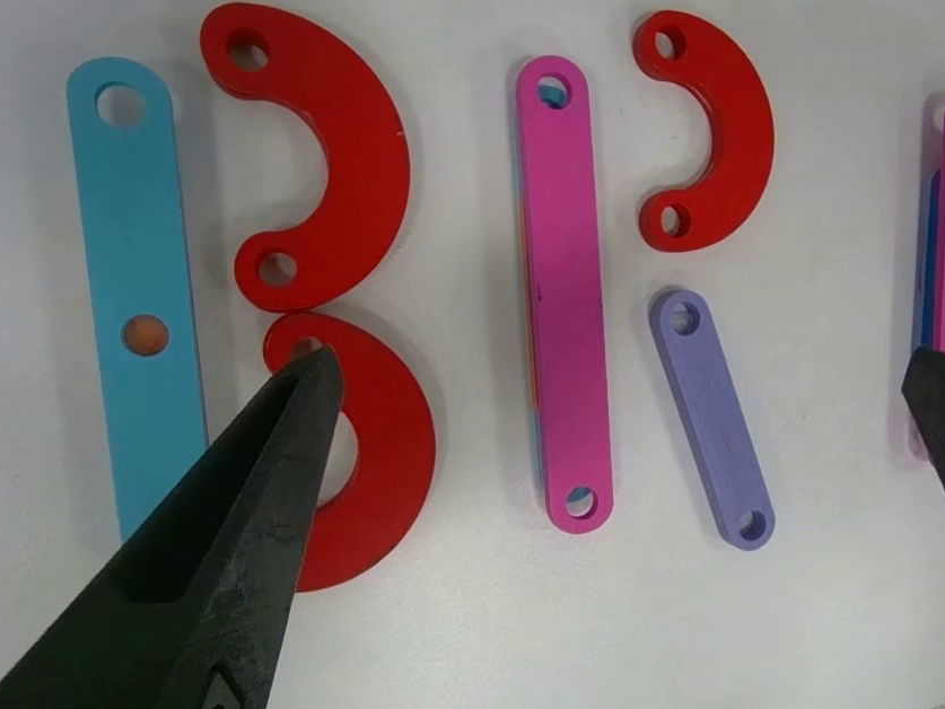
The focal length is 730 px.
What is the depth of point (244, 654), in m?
0.080
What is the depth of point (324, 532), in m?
0.187
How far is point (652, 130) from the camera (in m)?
0.216
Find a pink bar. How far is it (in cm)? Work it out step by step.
Location: (557, 148)
Endpoints: (549, 56), (581, 531)
Apparent size = sqrt((581 - 549)^2 + (531 - 56)^2) = 476 px
Actual size ≈ 13.2 cm
Distance = focal length * actual size / apparent size = 730 * 13.2 / 476 = 20.2 cm
